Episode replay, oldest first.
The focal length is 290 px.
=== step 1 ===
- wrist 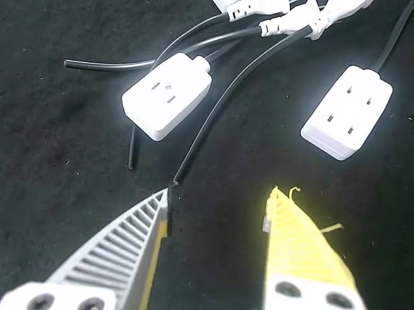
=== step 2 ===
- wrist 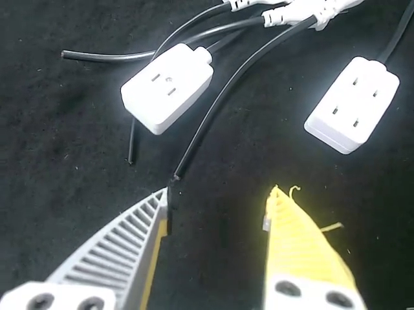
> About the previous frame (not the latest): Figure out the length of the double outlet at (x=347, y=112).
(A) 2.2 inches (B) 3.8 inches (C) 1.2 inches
(A) 2.2 inches
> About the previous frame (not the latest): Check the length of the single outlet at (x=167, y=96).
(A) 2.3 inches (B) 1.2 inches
(A) 2.3 inches
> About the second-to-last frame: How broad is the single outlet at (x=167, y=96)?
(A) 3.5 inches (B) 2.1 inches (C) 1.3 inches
(C) 1.3 inches
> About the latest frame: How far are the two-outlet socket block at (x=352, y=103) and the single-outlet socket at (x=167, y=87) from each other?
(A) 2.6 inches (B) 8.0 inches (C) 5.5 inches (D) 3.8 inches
(D) 3.8 inches
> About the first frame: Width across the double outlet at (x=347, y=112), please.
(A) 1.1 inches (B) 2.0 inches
(A) 1.1 inches
